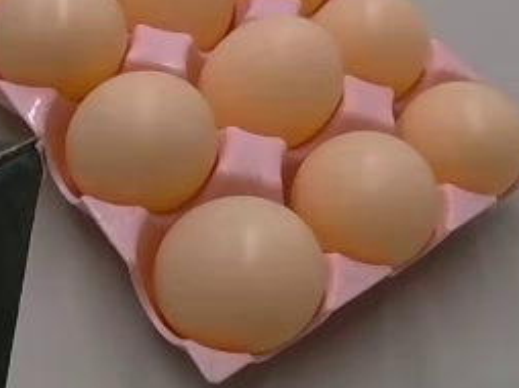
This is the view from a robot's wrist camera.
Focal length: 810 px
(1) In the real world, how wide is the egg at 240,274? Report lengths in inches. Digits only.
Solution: 1.7
